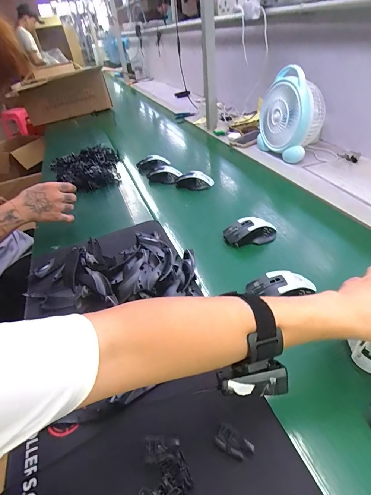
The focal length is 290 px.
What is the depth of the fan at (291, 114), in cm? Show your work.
Edge pixels: (291, 64), (291, 164)
Actual size ≈ 32.3 cm
Size in the image = 164 − 64 = 100 px
Distance from the camera = focal length × actual size / size in the image = 290 × 32.3 / 100 = 93.7 cm
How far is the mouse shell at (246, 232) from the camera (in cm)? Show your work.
Edge pixels: (223, 234), (276, 229)
Actual size ≈ 11.6 cm
Size in the image = √((276 − 223)² + (234 − 229)²) = 53 px
Distance from the camera = focal length × actual size / size in the image = 290 × 11.6 / 53 = 63.5 cm
